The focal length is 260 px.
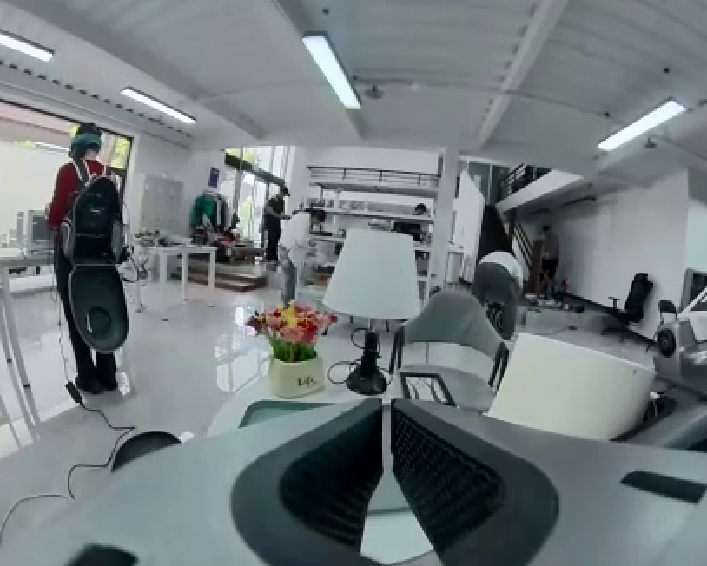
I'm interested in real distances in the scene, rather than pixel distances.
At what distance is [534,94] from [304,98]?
277.7cm

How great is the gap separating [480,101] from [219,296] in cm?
429.6

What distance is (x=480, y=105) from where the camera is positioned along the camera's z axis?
2540 mm

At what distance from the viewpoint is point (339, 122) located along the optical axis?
3.60m

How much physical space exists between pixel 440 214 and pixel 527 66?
2272 mm

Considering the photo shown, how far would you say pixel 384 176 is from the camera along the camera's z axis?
4317 millimetres

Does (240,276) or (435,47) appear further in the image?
(240,276)

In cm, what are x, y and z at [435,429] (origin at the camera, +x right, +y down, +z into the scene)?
(2.6, 4.9, 7.8)

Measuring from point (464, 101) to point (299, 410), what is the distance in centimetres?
345.2

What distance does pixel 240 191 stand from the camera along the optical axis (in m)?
5.06

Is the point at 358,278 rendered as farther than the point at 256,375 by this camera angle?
No

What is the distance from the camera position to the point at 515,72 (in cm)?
171.0

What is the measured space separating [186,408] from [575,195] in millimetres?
6610

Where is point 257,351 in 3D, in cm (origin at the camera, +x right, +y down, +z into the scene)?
(-83.0, 59.2, 221.3)

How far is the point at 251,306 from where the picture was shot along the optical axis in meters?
3.44

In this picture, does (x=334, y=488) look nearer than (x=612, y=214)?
Yes

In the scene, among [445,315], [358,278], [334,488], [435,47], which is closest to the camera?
[334,488]

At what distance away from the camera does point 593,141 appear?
8.131 feet

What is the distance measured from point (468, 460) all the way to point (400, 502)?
33.0cm

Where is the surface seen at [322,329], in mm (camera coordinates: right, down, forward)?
(-69, 100, 570)

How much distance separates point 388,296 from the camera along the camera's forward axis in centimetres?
50.5

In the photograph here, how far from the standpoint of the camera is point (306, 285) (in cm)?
375.6

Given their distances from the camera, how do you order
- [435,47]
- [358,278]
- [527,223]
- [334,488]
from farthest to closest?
[527,223] → [435,47] → [358,278] → [334,488]
